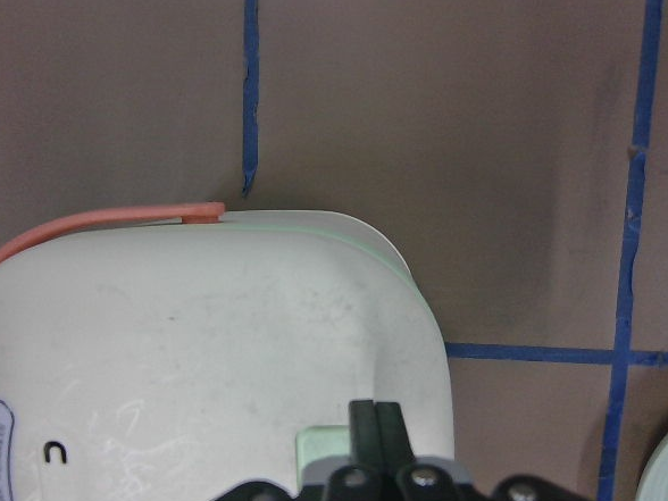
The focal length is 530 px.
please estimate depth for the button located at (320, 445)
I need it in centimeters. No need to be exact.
~17 cm
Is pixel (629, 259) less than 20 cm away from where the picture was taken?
No
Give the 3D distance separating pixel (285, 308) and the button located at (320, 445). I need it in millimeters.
~45 mm
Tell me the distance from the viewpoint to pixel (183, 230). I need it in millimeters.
~187 mm
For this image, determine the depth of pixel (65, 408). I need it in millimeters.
~173 mm
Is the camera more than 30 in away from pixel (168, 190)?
No
